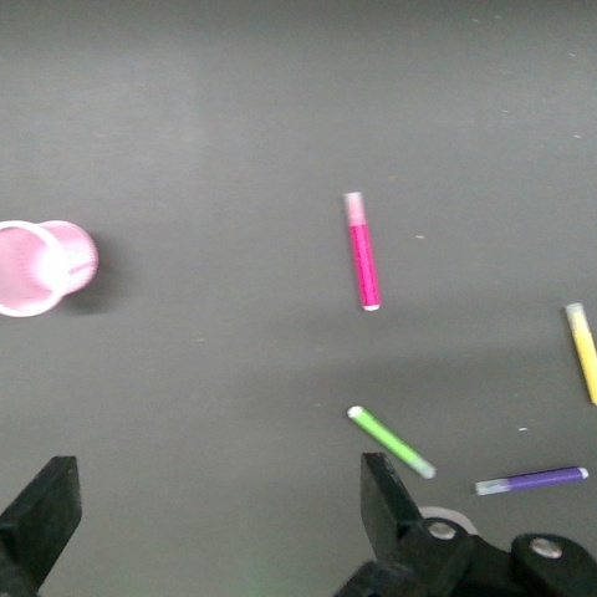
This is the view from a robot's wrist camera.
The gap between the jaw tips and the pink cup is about 448 mm.
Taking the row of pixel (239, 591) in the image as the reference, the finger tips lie above it.
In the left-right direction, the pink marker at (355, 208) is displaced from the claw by 122 mm right.
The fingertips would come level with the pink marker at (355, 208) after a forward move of 376 mm.
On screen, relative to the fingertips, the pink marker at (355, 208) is higher.
